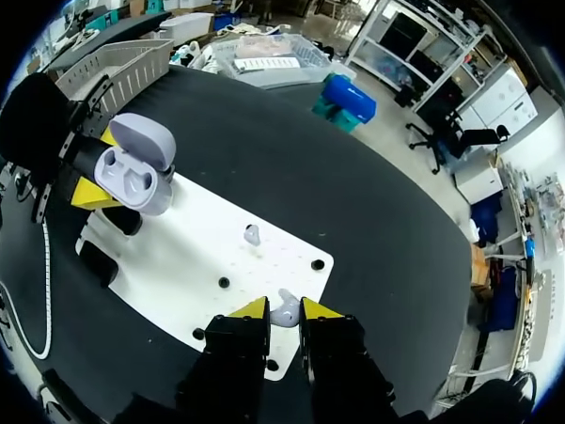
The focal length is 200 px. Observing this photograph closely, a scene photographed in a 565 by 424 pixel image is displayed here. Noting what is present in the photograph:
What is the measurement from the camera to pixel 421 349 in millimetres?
208

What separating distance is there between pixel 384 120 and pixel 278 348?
7.396 feet

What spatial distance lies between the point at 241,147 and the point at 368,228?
209mm

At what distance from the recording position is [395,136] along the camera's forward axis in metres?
1.703

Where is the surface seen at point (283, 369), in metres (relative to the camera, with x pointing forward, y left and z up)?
(0.161, 0.000, -0.166)

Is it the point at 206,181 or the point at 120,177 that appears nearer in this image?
the point at 120,177

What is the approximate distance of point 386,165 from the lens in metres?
0.323

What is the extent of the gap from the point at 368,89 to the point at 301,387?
2.742 meters

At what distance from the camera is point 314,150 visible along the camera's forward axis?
0.942 feet

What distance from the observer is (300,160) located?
273mm

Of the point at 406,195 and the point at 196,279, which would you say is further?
the point at 406,195

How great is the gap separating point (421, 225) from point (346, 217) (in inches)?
6.74

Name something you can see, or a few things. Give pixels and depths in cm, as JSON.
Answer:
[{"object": "lid", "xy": [144, 138], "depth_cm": 6.8}]

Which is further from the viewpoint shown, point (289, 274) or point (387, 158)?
point (387, 158)

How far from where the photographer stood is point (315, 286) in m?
0.204

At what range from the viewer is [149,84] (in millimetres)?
272

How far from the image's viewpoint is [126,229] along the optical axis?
6.18 inches

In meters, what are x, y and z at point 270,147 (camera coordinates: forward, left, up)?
(0.270, 0.017, 0.092)
